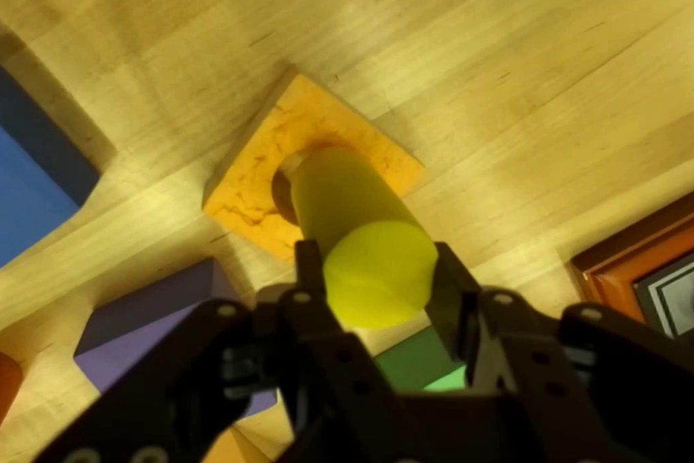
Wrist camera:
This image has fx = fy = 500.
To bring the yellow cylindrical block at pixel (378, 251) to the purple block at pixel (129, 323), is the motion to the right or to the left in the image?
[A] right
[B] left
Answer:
B
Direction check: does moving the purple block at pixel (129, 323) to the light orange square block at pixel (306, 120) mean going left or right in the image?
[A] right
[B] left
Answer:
A
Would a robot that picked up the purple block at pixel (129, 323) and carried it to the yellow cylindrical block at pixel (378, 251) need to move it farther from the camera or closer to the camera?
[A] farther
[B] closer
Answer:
B
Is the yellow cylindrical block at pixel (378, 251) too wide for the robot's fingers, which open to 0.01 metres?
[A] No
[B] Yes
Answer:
B
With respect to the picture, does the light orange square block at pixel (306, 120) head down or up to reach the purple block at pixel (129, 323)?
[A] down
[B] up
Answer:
A
